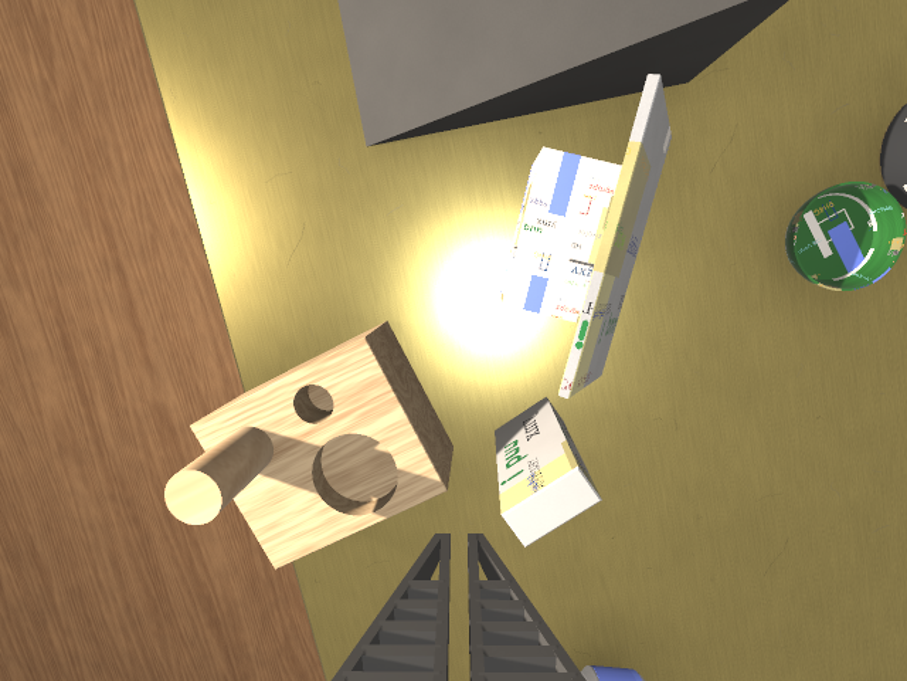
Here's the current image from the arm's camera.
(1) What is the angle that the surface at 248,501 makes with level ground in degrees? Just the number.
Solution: 0
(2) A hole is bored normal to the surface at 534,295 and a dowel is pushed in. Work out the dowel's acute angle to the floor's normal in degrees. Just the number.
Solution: 0
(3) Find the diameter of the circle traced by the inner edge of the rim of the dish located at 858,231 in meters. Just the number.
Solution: 0.052
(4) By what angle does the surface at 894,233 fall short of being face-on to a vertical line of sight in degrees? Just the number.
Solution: 80
